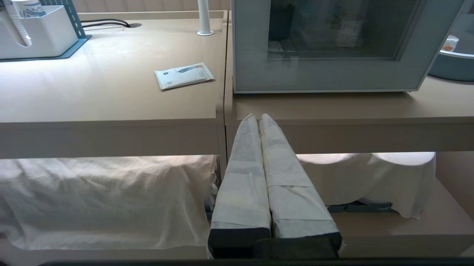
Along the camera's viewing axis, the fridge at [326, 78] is 47 cm out.
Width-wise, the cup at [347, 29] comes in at 4 cm.
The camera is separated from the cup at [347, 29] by 42 cm.
